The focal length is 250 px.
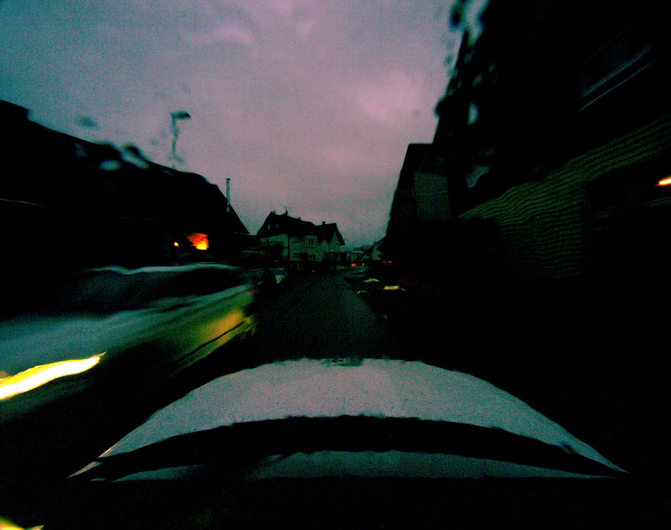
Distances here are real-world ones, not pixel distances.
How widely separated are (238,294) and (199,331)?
4.30ft

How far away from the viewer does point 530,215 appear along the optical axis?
7171 millimetres

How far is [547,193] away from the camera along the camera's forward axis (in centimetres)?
657

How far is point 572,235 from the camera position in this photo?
5.98m

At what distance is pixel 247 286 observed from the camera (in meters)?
5.14

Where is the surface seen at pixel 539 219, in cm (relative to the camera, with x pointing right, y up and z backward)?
(545, 120, -687)

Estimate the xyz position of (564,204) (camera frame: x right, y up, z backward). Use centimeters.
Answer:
(547, 142, -612)

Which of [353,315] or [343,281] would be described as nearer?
[353,315]

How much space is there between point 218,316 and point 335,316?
4244 millimetres

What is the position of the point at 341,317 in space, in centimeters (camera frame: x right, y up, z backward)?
(3, -159, -755)

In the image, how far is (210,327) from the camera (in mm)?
3575

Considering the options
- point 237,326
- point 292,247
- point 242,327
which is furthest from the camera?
point 292,247

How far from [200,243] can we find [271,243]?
26.5 meters

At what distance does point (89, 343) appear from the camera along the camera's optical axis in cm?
233

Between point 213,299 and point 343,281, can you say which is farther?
point 343,281

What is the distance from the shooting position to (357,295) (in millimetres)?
12881

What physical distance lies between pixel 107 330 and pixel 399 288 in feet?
40.1

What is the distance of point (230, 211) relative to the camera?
20.2 meters

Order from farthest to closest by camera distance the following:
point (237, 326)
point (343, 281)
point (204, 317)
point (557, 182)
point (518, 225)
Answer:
point (343, 281), point (518, 225), point (557, 182), point (237, 326), point (204, 317)

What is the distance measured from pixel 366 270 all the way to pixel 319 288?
1399 cm

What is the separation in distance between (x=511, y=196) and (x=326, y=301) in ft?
24.9

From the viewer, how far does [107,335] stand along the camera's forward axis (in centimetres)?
244
